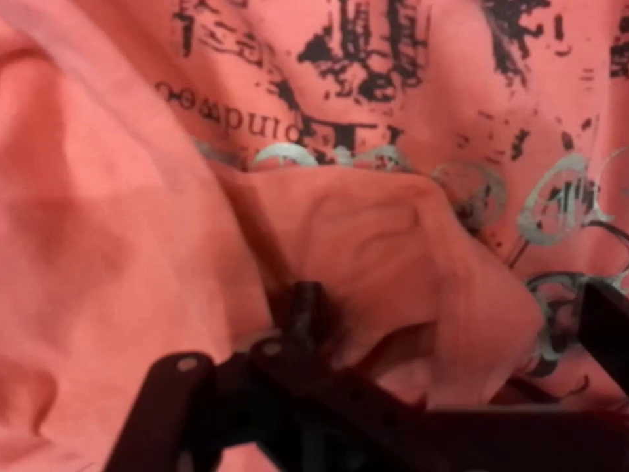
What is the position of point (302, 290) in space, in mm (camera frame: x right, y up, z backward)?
(-3, -17, -146)

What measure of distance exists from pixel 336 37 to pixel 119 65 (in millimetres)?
58

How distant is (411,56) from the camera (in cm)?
13.0

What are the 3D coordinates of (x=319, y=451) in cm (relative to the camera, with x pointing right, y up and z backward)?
(0.1, -4.4, -9.8)

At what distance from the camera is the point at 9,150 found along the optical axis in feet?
0.471

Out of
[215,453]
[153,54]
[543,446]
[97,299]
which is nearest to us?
[543,446]

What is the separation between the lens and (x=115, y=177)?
0.149 metres

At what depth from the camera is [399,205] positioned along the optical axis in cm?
14.2

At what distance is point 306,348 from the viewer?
126mm

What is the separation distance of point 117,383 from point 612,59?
0.180 meters

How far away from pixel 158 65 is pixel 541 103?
10.6 cm

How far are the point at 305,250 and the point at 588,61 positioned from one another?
9.7 cm

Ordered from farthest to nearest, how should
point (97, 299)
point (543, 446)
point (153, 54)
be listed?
1. point (97, 299)
2. point (153, 54)
3. point (543, 446)

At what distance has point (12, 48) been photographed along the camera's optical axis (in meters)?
0.137

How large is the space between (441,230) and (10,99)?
12.5 centimetres

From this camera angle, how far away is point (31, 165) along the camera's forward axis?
0.484 feet

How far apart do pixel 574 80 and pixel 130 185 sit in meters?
0.131

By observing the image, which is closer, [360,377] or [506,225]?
[360,377]

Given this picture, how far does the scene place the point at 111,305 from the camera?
6.34 inches

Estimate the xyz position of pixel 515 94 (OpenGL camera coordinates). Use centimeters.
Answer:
(5.5, 3.8, -12.7)

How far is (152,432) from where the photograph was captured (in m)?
0.090

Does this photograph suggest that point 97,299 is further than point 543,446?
Yes
